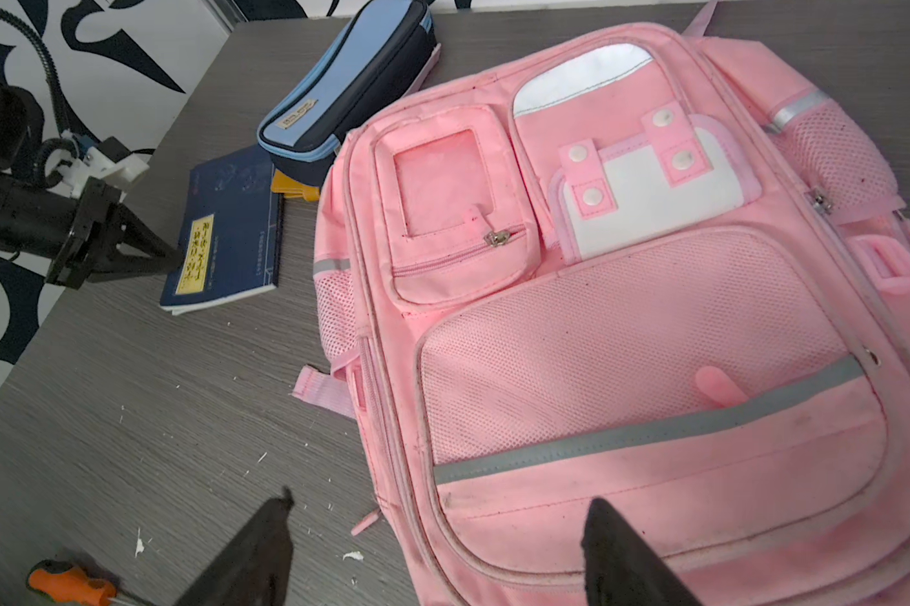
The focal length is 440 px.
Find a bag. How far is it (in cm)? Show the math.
Pixel: (376, 64)
Opposite edges: (280, 171), (427, 6)
Size in pixels = sqrt((427 - 280)**2 + (171 - 6)**2) = 221 px
Actual size ~ 22.6 cm
Depth = focal length * actual size / size in pixels = 440 * 22.6 / 221 = 45.0 cm
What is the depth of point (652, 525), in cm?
19.7
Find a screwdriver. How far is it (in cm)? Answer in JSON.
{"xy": [58, 580], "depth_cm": 35.8}
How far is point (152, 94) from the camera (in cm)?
67.6
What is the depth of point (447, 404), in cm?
25.3
